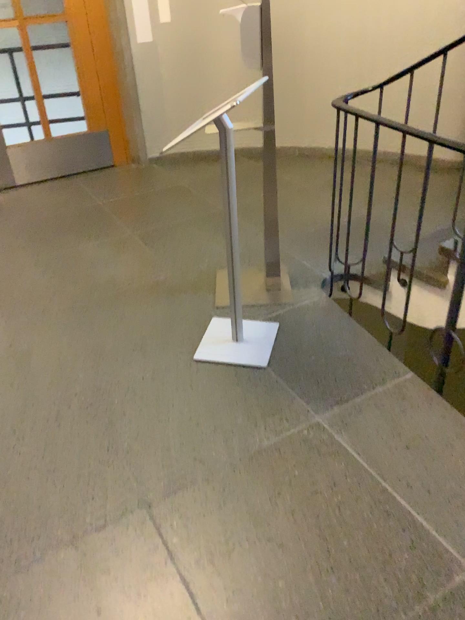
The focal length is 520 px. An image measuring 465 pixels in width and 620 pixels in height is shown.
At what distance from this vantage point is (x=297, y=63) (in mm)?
4234

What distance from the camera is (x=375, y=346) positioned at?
2.27 meters

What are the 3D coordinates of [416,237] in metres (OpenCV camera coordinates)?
(0.74, -0.26, 2.06)

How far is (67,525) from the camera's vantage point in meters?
1.59

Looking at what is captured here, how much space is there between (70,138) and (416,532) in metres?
4.02

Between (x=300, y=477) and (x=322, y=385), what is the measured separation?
0.47 meters

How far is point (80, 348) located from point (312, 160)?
310cm

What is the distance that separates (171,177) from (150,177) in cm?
20

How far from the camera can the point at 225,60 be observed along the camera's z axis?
426cm

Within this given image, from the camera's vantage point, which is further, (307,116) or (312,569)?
(307,116)

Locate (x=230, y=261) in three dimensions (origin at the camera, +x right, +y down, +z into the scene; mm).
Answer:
(-5, -166, 2053)

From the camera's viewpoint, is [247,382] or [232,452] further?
[247,382]

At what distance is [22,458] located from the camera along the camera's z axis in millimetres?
1835

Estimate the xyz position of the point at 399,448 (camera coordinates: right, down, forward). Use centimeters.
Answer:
(58, 50, 177)

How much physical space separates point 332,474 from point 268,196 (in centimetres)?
129

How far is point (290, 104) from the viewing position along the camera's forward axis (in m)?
4.47

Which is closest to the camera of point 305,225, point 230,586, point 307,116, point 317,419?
point 230,586

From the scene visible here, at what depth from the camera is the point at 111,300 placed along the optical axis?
107 inches

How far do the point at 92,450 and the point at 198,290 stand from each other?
1135 mm

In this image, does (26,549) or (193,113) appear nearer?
(26,549)

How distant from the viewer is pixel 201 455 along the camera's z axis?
1.80m

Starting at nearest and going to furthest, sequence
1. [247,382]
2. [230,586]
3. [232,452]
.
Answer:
1. [230,586]
2. [232,452]
3. [247,382]

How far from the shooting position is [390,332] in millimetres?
2242
